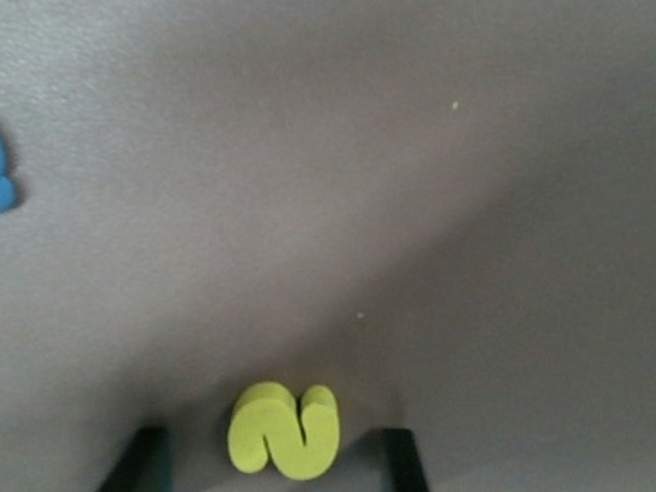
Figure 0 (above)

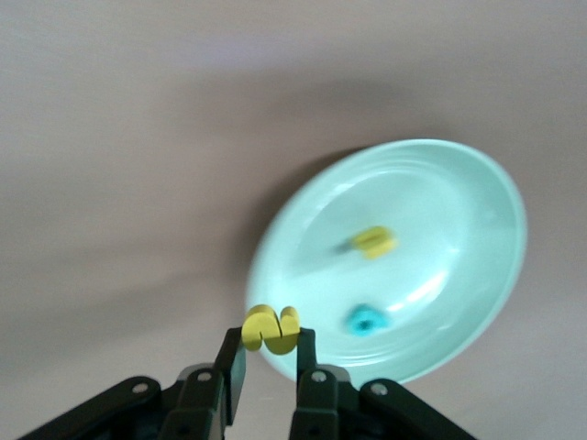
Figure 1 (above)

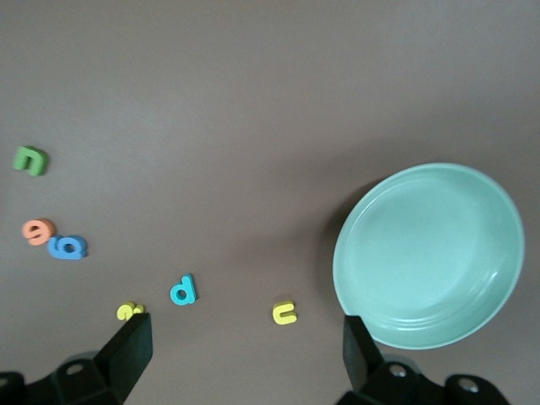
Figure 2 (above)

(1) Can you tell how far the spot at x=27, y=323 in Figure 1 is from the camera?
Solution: 0.222 m or so.
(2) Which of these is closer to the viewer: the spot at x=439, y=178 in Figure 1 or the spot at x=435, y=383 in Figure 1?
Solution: The spot at x=439, y=178 in Figure 1 sits closer.
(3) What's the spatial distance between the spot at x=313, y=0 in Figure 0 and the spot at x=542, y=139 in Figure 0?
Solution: The distance is about 0.056 m.
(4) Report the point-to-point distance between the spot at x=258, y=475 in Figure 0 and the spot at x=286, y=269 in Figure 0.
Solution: Close to 0.053 m.
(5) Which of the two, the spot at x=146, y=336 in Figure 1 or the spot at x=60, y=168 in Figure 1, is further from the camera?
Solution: It's the spot at x=146, y=336 in Figure 1.
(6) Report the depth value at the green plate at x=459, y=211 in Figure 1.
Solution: I'd say 0.252 m.
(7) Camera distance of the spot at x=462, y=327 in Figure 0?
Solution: Depth: 0.152 m.
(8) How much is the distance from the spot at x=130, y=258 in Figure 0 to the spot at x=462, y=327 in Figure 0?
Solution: About 0.076 m apart.
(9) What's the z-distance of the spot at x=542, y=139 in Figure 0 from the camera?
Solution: 0.141 m from the camera.
